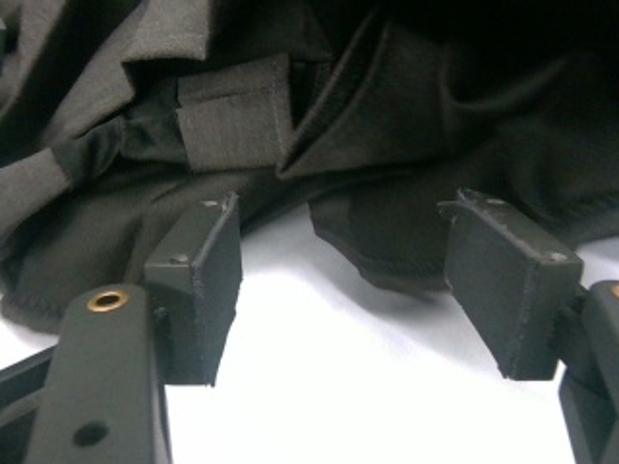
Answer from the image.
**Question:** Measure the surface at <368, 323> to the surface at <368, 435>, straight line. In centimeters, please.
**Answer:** ~3.8 cm

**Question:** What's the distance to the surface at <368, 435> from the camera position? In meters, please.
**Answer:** It's roughly 0.136 m from the lens.

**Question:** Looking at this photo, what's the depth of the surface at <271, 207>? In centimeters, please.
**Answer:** That's 18.2 cm.

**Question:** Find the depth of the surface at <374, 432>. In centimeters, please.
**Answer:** Maybe 13.6 cm.

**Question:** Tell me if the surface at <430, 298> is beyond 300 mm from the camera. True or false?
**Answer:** False

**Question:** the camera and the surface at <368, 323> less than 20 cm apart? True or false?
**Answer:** True

